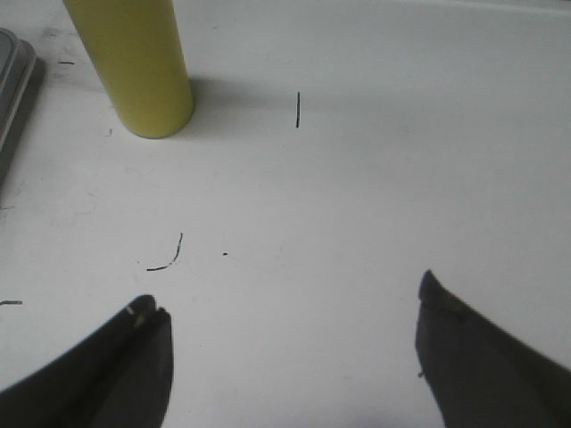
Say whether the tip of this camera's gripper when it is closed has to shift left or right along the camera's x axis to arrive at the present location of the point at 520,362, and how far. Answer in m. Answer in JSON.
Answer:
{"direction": "right", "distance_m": 0.038}

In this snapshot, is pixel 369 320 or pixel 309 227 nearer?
pixel 369 320

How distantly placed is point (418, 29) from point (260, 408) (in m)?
0.371

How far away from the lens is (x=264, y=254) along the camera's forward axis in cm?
32.8

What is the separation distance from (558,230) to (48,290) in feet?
1.259

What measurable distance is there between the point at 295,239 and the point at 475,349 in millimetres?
252

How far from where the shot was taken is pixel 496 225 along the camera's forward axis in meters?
0.348

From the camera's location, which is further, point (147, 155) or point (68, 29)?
point (68, 29)

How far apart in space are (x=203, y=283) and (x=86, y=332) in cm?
8.3

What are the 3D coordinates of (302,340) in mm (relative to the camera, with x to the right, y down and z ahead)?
(14, 94, 303)

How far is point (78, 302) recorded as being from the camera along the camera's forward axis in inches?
12.05

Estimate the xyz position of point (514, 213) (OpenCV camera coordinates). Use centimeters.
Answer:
(18.4, 0.8, 35.3)

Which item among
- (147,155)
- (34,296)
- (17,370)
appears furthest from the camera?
(147,155)

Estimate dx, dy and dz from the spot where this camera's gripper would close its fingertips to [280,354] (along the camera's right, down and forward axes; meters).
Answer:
(-0.004, 0.070, 0.181)

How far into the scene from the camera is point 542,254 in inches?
13.31

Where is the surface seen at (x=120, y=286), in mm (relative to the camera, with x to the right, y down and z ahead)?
(-115, 59, 312)

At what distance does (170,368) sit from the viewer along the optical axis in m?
0.116

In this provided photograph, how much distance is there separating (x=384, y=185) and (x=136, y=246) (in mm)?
199

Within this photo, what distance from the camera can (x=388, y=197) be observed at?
1.163 feet

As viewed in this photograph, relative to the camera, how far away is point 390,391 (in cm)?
29.1

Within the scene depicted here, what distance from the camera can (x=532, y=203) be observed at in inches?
14.06

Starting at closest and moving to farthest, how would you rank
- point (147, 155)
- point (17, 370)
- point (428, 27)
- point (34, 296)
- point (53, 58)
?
point (17, 370), point (34, 296), point (147, 155), point (53, 58), point (428, 27)

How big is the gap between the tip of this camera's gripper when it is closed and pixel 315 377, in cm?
19.6

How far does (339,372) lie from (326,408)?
2.4cm

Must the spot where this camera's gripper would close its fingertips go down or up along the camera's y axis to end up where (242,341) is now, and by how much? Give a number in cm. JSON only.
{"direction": "down", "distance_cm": 6.2}

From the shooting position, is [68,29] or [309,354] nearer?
[309,354]

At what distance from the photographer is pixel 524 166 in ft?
1.224
